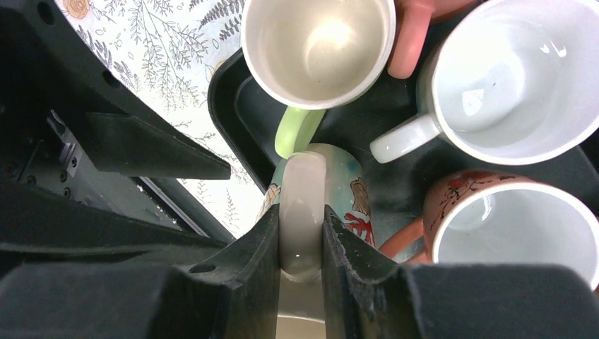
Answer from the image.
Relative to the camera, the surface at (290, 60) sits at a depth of 22.1 cm.
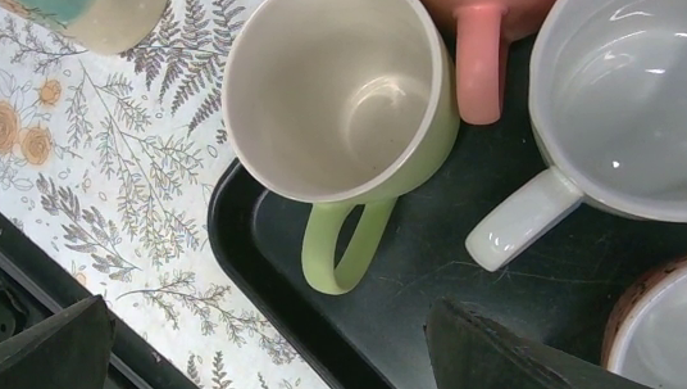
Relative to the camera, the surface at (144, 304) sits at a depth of 34.0 cm.
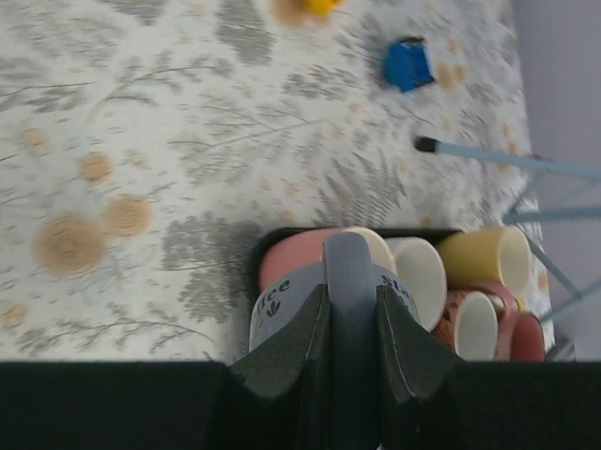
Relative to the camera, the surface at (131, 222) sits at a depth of 35.0 cm.
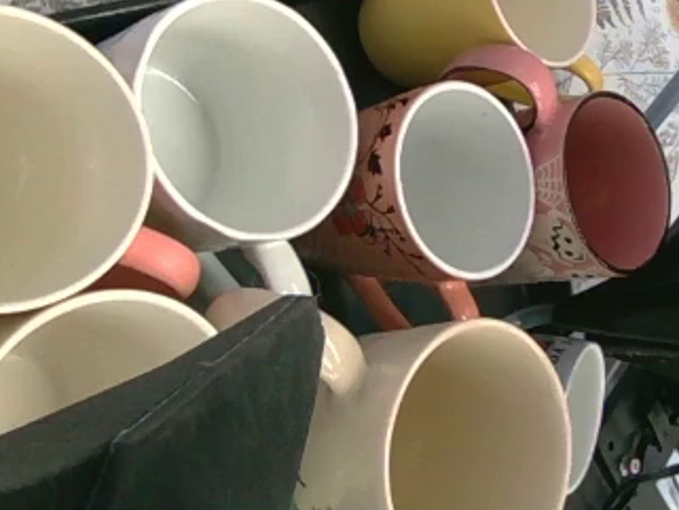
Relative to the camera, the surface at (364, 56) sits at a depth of 47.4 cm.
